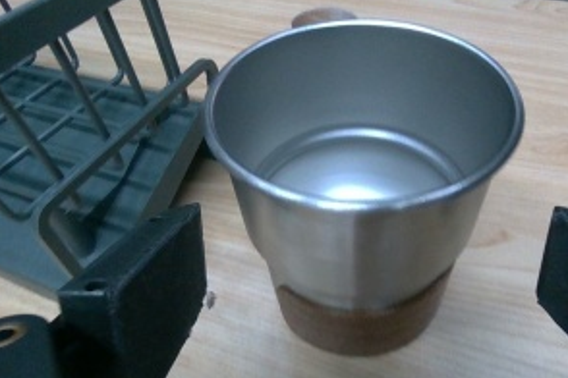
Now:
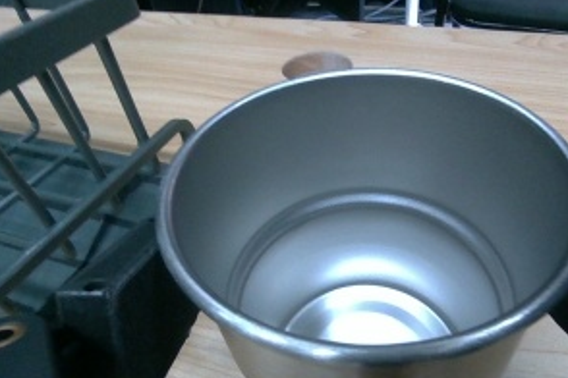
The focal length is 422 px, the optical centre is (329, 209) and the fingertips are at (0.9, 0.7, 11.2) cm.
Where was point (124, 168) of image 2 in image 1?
[162, 97]
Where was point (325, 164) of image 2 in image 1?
[329, 100]
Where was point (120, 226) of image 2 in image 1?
[154, 151]
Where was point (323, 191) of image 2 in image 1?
[326, 123]
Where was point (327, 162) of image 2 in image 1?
[330, 98]
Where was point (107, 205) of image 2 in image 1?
[145, 129]
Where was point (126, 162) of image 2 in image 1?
[163, 92]
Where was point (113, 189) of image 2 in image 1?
[152, 114]
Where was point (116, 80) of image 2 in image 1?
[156, 20]
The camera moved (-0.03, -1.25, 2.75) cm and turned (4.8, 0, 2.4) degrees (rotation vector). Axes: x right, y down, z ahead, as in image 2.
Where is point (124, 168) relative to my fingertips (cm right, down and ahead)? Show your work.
Same point in image 1: (162, 97)
Lens distortion: small
Corrected for the turn = (162, 97) rotated by (-4.8, 0, -2.4) degrees = (161, 141)
Parallax in x = 161 - 124 = 37 px
Pixels from centre = 161 - 329 = -168 px
Depth = (focal length · move right - pixels from centre · move ahead) / parallax = (422 · (-0.03) - (-168) · 2.75) / 37 = (-12.66 - (-462)) / 37 = 449.34 / 37 = 12.1 cm
Right of the camera = (x - centre x) · depth / focal length = (124 - 329) · 12.1 / 422 = -5.9 cm
Down from the camera = (y - centre y) · depth / focal length = (168 - 209) · 12.1 / 422 = -1.2 cm
From the fingertips = (right, down, depth) - fingertips = (-5.9, -1.2, 12.1) - (0.9, 0.7, 11.2) = (-6.8, -1.9, 0.9) cm
Would the fingertips close on that exact spot? no
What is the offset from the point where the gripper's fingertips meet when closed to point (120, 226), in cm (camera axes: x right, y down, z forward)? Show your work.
Same point in image 1: (154, 151)
Lens distortion: small
Corrected for the turn = (154, 151) rotated by (-4.8, 0, -2.4) degrees = (154, 194)
Parallax in x = 154 - 120 = 34 px
Pixels from centre = 154 - 329 = -175 px
Depth = (focal length · move right - pixels from centre · move ahead) / parallax = (422 · (-0.03) - (-175) · 2.75) / 34 = (-12.66 - (-481.25)) / 34 = 468.59 / 34 = 13.8 cm
Right of the camera = (x - centre x) · depth / focal length = (120 - 329) · 13.8 / 422 = -6.8 cm
Down from the camera = (y - centre y) · depth / focal length = (226 - 209) · 13.8 / 422 = 0.6 cm
From the fingertips = (right, down, depth) - fingertips = (-6.8, 0.6, 13.8) - (0.9, 0.7, 11.2) = (-7.7, -0.1, 2.6) cm
Would the fingertips close on that exact spot? no
